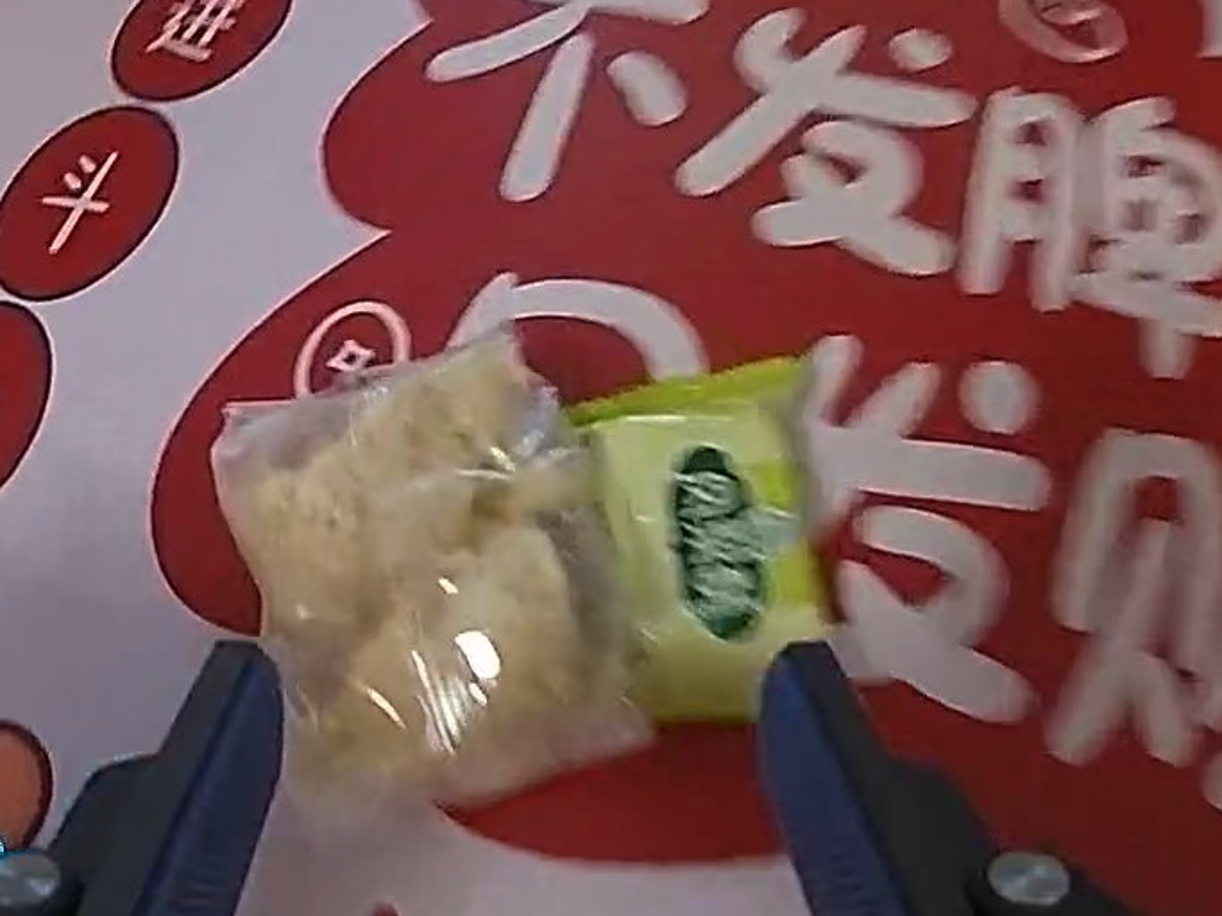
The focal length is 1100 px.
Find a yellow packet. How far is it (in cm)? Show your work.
Position in the image: (698, 460)
Endpoints: (685, 378), (750, 719)
Span in pixels = √((750 - 685)² + (719 - 378)²) = 347 px
Physical span ≈ 6.7 cm
Distance from the camera = focal length × physical span / span in pixels = 1100 × 6.7 / 347 = 21.2 cm
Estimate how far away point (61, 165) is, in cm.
28.5
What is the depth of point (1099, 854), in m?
0.173
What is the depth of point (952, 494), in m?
0.210
